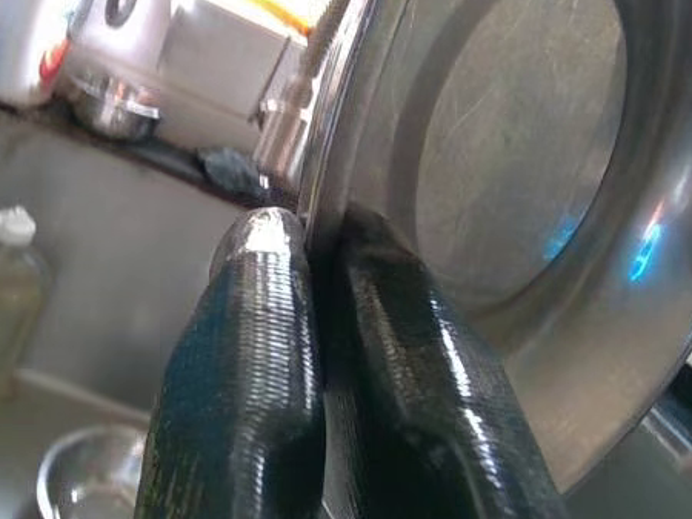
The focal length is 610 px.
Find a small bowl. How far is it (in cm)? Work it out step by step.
Pixel: (116, 109)
Endpoints: (68, 86), (154, 126)
Size in pixels = √((154 − 68)² + (126 − 86)²) = 95 px
Real size ≈ 7.6 cm
Distance = focal length × real size / size in pixels = 610 × 7.6 / 95 = 48.8 cm
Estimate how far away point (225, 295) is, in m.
0.068
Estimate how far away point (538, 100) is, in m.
0.152
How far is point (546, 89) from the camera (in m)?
0.153
